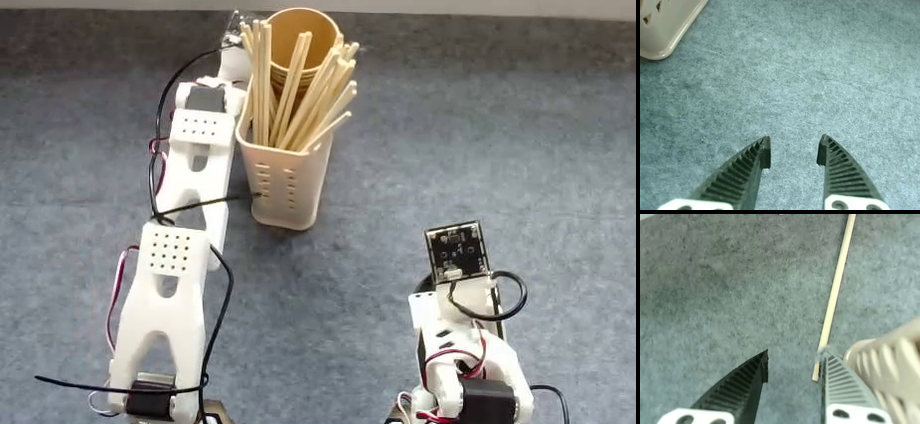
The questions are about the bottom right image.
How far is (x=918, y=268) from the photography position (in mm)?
143

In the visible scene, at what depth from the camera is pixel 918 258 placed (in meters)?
0.14
